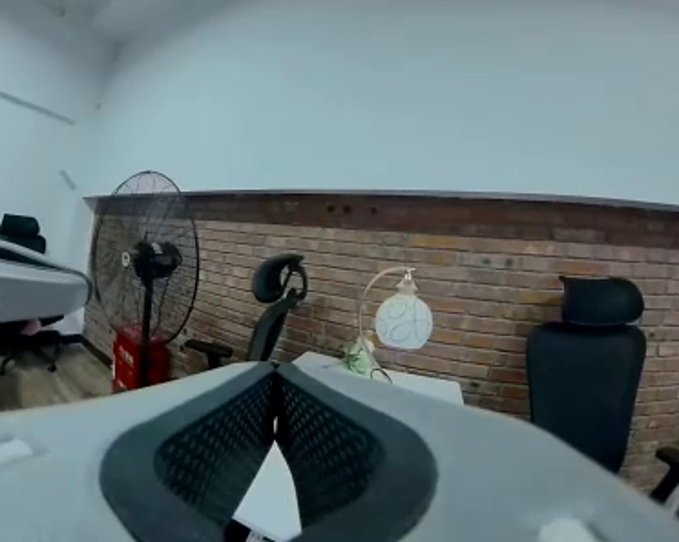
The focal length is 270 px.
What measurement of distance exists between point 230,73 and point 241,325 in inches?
54.62

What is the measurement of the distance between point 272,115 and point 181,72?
951 millimetres

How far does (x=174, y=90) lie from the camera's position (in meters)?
1.365

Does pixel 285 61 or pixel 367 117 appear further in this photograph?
pixel 285 61

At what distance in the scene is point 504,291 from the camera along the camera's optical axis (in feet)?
3.300

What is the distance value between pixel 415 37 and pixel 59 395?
2839mm

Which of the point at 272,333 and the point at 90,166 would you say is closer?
the point at 272,333

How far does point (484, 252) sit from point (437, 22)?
966 millimetres

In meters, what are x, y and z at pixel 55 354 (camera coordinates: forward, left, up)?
(1.562, 2.277, -0.813)

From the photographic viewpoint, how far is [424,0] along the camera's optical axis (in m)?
0.898

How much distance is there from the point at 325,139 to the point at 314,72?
0.365 meters

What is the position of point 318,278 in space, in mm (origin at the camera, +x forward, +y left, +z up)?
(1224, 90, -33)

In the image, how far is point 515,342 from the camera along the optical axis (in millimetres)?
993

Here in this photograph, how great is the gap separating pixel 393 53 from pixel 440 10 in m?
0.316

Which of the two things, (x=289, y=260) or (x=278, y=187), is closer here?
(x=289, y=260)

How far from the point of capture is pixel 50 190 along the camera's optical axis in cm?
151.5

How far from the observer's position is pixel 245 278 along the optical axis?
134.6 centimetres

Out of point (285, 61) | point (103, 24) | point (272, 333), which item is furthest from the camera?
point (103, 24)

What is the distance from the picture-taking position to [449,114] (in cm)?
91.5

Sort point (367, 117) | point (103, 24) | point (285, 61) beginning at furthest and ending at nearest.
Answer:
1. point (103, 24)
2. point (285, 61)
3. point (367, 117)

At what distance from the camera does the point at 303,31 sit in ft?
3.532

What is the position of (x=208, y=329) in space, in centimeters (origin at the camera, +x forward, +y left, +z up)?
(142.0, 70.5, -34.1)

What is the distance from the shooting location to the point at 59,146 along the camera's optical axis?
1490mm
